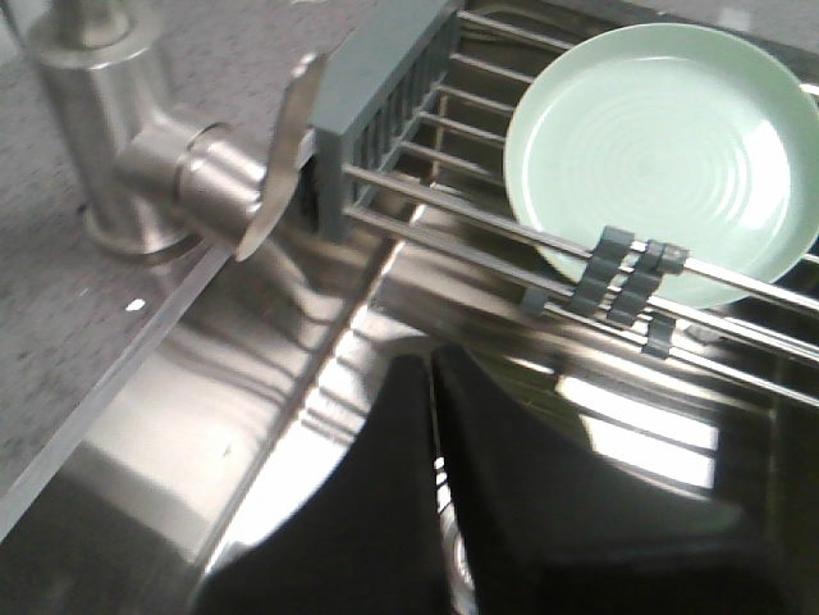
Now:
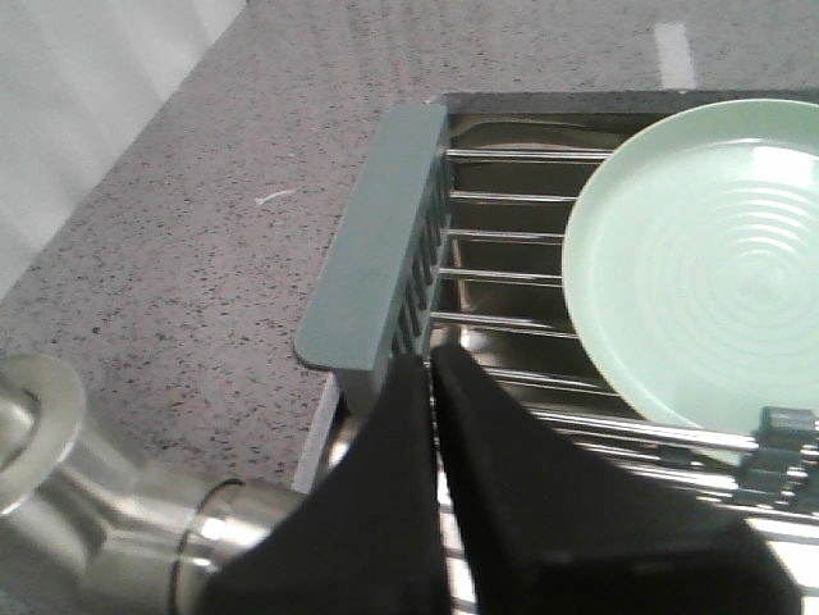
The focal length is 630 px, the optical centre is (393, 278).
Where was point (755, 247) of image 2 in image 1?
[663, 146]
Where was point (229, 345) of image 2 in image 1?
[241, 93]
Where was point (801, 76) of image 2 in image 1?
[759, 32]
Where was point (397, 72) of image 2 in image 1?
out of view
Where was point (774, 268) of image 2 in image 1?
[671, 165]
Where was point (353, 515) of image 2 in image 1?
on the gripper
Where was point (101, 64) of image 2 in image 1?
out of view
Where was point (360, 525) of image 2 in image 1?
on the gripper
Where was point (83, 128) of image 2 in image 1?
out of view
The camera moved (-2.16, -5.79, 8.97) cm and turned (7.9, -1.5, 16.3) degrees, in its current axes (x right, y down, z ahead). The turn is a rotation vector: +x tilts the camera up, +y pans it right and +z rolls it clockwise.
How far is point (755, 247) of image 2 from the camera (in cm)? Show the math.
Same point in image 1: (663, 146)
Lens distortion: small
With the camera's turn undone = (663, 146) rotated by (-7.9, 1.5, -16.3) degrees = (640, 162)
Parallax in x = 640 - 755 = -115 px
Pixels from centre = 640 - 393 = 247 px
Depth = (focal length * move right - pixels from centre * move ahead) / parallax = (630 * (-2.16) - 247 * 8.97) / (-115) = (-1360.8 - 2215.59) / (-115) = -3576.39 / (-115) = 31.1 cm
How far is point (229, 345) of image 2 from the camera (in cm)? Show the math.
Same point in image 1: (241, 93)
Lens distortion: small
With the camera's turn undone = (241, 93) rotated by (-7.9, 1.5, -16.3) degrees = (230, 230)
Parallax in y = 230 - 345 = -115 px
Pixels from centre = 230 - 278 = -48 px
Depth = (focal length * move down - pixels from centre * move ahead) / parallax = (630 * (-5.79) - (-48) * 8.97) / (-115) = (-3647.7 - (-430.56)) / (-115) = -3217.14 / (-115) = 28.0 cm
